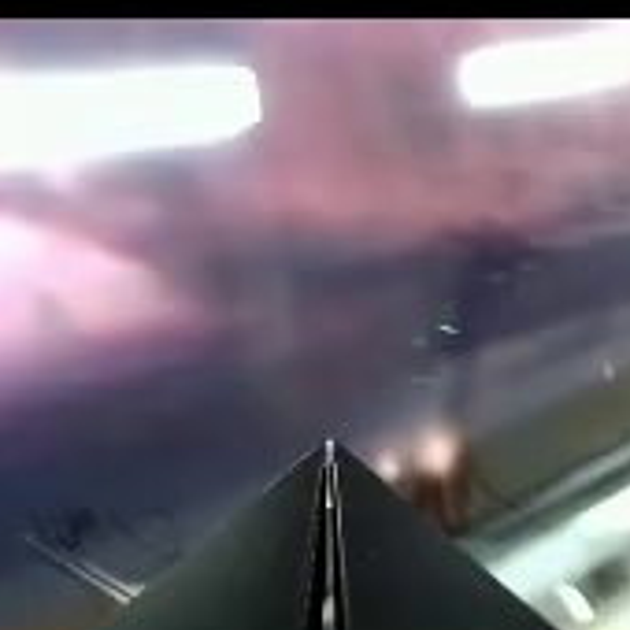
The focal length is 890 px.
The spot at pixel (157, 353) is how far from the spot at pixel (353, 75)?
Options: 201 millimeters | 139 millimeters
201 millimeters

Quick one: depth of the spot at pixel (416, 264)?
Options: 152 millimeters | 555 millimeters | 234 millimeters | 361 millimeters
555 millimeters

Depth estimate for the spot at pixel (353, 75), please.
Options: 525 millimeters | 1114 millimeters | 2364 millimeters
525 millimeters

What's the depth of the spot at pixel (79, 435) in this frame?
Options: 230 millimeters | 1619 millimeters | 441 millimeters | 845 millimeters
441 millimeters

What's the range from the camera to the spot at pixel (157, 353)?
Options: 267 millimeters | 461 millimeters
461 millimeters

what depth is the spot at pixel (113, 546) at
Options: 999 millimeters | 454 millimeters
454 millimeters

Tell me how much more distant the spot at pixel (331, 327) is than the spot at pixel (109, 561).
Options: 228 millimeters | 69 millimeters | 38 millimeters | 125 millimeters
69 millimeters

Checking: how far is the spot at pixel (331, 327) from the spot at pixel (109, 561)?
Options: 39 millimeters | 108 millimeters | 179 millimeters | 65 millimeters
179 millimeters

